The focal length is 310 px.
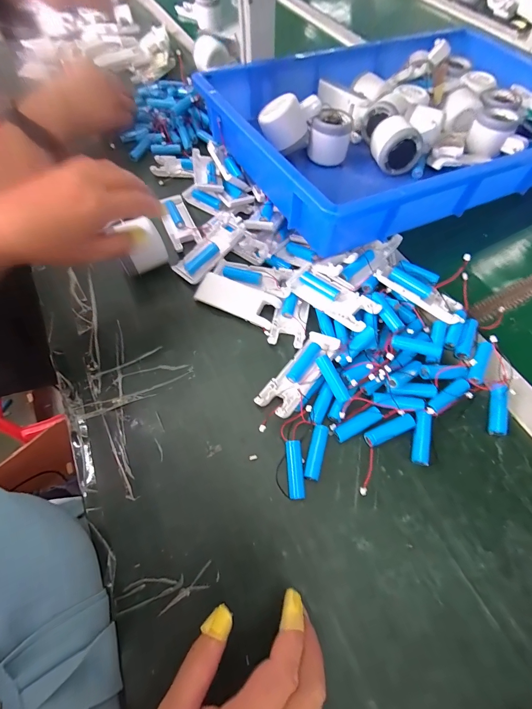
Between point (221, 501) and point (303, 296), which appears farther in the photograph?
point (303, 296)

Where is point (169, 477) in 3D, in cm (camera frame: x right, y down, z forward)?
(-9.2, 11.7, 29.8)

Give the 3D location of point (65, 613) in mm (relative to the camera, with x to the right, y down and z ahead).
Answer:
(-134, 173, 210)

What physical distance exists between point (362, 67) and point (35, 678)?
0.832 m

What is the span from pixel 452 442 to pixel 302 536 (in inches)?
6.79

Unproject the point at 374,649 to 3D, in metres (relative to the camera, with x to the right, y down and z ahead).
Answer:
(0.082, 0.223, 0.238)

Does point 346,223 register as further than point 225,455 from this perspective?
Yes

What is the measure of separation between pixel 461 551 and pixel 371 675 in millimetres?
119

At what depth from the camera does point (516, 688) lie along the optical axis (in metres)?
0.228

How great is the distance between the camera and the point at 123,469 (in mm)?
302

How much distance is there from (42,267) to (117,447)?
0.265m

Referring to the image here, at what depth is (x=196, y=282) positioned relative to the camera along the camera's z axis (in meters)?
0.399

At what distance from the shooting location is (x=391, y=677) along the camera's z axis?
0.231m

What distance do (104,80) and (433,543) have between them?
707 mm

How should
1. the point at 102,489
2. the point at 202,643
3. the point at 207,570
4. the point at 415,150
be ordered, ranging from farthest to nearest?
the point at 415,150 > the point at 102,489 > the point at 207,570 > the point at 202,643

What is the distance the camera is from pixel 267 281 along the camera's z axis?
0.386 meters

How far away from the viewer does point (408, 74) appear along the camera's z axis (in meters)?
0.509

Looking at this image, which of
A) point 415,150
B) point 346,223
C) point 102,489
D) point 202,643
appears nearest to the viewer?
point 202,643

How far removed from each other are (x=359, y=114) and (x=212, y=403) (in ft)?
1.616

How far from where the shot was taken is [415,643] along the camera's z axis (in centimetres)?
24.2

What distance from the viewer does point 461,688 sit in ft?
0.756

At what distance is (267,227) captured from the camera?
1.264ft

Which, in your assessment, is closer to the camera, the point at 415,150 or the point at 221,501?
the point at 221,501
